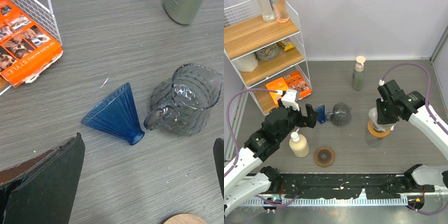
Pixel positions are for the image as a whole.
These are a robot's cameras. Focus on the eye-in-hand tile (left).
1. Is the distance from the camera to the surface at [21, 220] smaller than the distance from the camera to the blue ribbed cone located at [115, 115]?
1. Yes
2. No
1
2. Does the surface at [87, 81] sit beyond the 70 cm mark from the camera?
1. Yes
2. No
2
